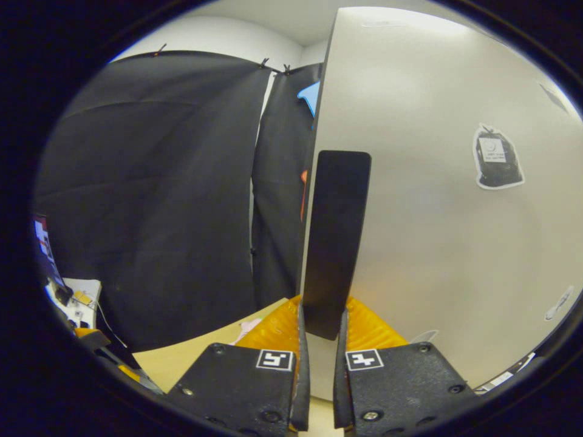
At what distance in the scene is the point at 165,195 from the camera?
21.10 inches

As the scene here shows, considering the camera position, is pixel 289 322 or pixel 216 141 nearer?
pixel 289 322

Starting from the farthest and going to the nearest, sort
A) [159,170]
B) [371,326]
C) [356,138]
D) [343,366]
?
1. [159,170]
2. [356,138]
3. [371,326]
4. [343,366]

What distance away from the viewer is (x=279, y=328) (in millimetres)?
94

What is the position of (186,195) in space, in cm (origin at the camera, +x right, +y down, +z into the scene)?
(-33.3, -8.2, 54.6)

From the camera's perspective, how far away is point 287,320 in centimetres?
10.3

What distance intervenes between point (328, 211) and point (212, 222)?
1.986 ft

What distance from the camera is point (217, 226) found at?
649mm

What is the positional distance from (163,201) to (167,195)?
1.00 inches

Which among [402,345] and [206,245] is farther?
[206,245]

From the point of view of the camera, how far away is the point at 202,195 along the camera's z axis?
1.914 feet

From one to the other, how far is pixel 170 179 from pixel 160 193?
6.5cm

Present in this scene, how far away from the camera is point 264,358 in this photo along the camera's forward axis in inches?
2.35

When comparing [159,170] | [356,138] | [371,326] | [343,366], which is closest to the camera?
[343,366]

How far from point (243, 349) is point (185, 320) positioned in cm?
71.3

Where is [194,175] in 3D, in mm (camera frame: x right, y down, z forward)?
(-307, -151, 543)

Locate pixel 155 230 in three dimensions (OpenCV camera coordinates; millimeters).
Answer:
(-441, 38, 513)

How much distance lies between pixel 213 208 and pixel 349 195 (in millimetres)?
608

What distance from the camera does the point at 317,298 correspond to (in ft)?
0.38

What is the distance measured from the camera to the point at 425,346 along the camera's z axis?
2.03 inches

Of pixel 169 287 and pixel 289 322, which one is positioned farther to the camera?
pixel 169 287

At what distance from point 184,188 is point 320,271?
57.5 cm

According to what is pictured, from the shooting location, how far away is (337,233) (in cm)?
10.4
